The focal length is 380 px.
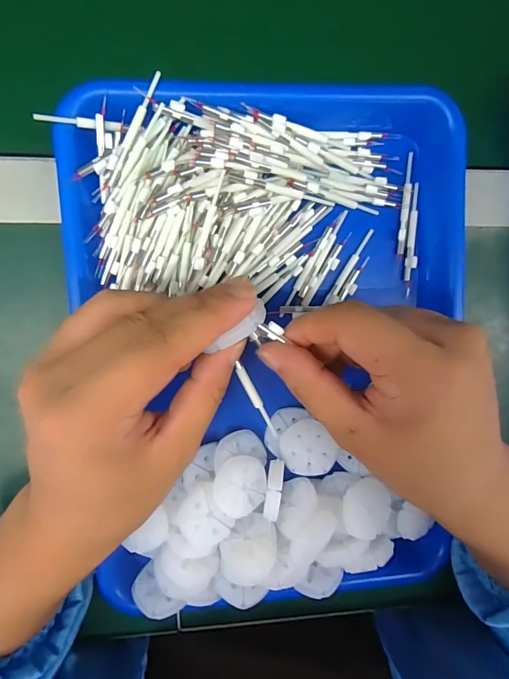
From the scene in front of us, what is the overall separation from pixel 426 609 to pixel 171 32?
87.0 cm

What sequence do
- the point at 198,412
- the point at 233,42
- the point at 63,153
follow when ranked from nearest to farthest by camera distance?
1. the point at 198,412
2. the point at 63,153
3. the point at 233,42

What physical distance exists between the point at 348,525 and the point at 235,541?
0.242 feet

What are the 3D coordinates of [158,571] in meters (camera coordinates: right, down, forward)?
(-0.060, 0.146, 0.237)

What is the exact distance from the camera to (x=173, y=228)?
0.758ft

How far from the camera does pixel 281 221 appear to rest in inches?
9.79

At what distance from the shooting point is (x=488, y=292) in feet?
0.940

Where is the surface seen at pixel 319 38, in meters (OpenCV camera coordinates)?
(0.117, -0.543, 0.684)

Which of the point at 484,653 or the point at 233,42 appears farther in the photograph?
the point at 233,42

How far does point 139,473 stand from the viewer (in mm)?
163

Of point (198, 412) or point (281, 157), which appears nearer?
point (198, 412)

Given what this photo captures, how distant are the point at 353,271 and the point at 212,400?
145 mm

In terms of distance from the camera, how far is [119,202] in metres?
0.221

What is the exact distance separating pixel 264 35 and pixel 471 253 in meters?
0.654

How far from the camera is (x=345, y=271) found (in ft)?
0.863

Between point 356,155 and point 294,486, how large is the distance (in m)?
0.228

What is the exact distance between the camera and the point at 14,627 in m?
0.194

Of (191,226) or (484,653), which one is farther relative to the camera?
(484,653)

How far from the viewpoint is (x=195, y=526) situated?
0.769 feet

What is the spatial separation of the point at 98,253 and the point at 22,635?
213 mm

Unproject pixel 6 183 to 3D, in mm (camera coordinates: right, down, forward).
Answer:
(-160, -101, 245)

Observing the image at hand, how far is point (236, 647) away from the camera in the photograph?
28.6 cm

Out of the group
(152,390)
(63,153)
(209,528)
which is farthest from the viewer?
(209,528)
